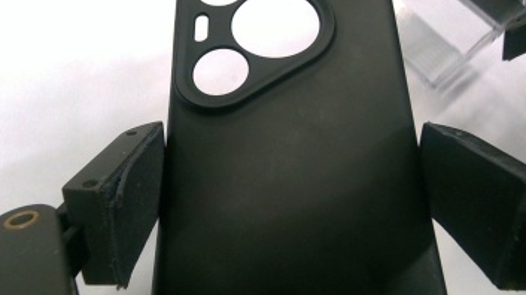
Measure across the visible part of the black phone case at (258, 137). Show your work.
True span ≈ 6.8 cm
Edges: (169, 137), (414, 137)
Apparent span = 414 - 169 = 245 px
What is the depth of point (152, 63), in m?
0.213
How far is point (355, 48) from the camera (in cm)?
9.8
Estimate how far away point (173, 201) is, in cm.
8.4
